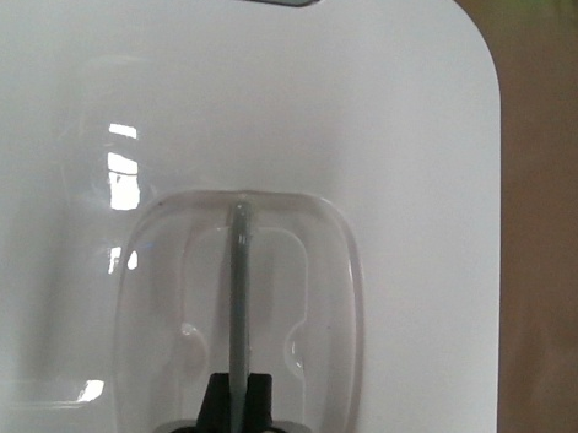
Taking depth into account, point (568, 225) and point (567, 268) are six centimetres apart.
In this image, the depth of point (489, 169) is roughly twenty-one centimetres.
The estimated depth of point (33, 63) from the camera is seventeen centimetres.
